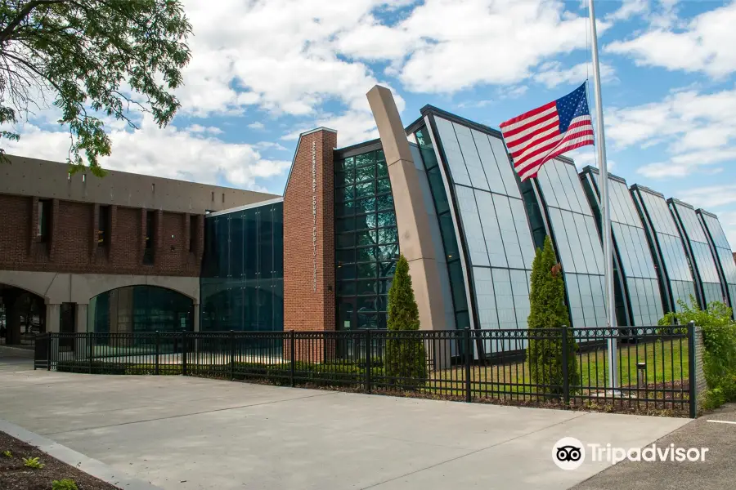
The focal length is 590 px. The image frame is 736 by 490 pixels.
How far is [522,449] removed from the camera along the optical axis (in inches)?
274

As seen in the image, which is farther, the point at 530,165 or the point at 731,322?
the point at 530,165

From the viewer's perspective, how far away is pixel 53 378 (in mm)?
16734

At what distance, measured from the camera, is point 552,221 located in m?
22.4

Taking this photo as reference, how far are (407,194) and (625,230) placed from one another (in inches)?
611

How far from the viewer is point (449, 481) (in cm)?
580

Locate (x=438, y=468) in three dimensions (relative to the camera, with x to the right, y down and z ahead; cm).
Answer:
(75, 237, 629)

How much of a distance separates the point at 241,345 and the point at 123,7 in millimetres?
8293

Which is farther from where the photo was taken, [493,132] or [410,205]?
[493,132]

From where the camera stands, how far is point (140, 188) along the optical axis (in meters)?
29.4

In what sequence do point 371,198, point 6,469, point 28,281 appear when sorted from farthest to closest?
point 28,281 → point 371,198 → point 6,469

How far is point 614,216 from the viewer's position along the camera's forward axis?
2802cm

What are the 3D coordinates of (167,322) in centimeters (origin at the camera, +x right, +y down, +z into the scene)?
(-1022, 393, 3022)

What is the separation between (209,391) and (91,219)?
60.2ft

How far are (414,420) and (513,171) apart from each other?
14919mm

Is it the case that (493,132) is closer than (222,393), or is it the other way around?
(222,393)

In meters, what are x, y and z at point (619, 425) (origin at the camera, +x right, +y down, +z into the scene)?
(3.41, 2.46, 8.05)

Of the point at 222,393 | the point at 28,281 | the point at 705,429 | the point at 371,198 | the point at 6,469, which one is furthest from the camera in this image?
the point at 28,281

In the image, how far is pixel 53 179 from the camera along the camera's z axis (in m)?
26.8

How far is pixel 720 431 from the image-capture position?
741 cm

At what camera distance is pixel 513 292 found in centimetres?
1919

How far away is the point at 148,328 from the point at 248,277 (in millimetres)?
7416

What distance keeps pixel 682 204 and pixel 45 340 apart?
123 ft
